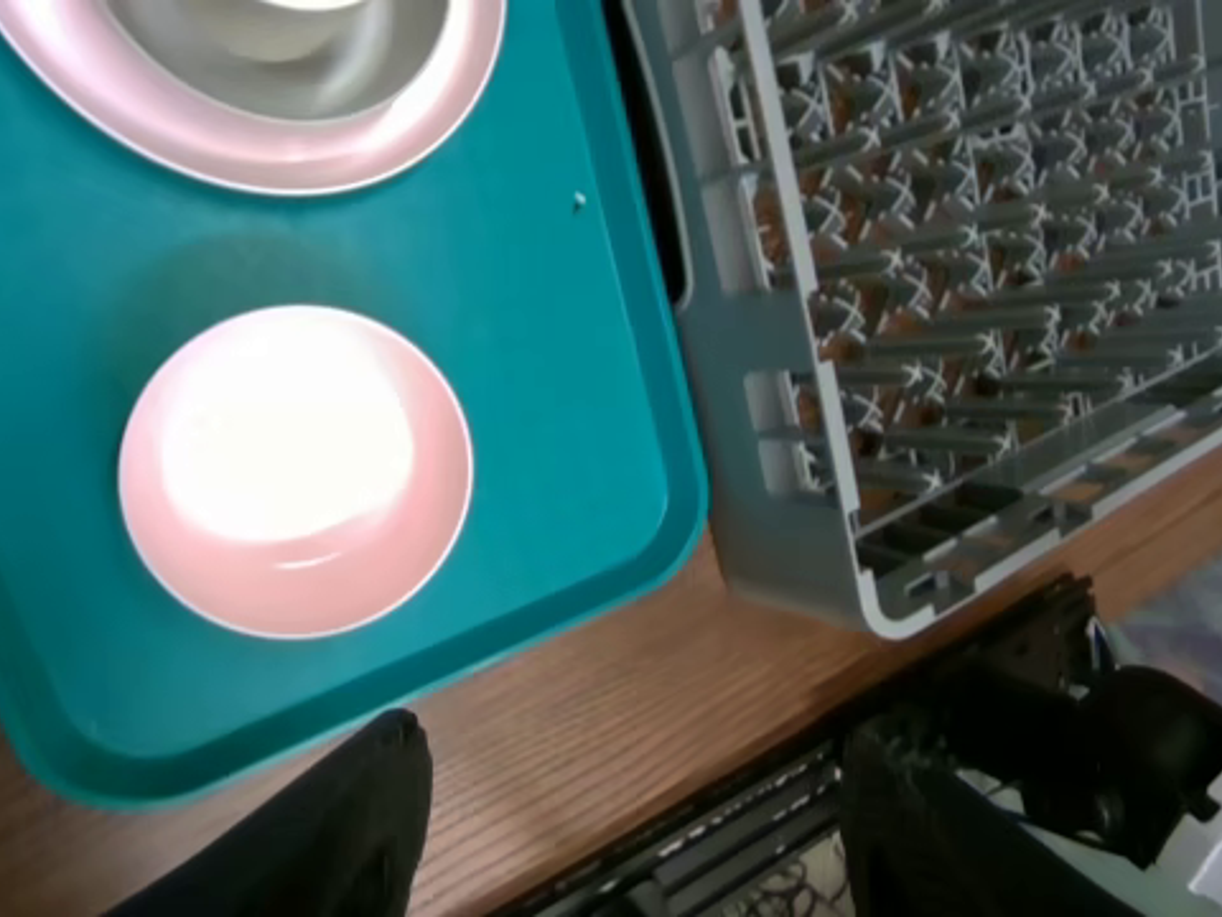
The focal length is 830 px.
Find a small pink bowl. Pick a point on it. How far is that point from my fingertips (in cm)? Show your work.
Where the fingertips would meet: pixel (631, 753), depth ≈ 9.5 cm
Small pink bowl: pixel (294, 475), depth ≈ 33.2 cm
Ahead = object depth − fingertip depth = 33.2 − 9.5 = 23.7 cm
Right of the fingertips ≈ -13.8 cm
Down from the fingertips ≈ -2.8 cm
Total distance = √(ahead² + right² + down²) = √(23.7² + (-13.8)² + (-2.8)²) = 27.6 cm
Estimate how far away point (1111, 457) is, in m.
0.504
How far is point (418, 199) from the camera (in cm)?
35.2
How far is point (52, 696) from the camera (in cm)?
30.1
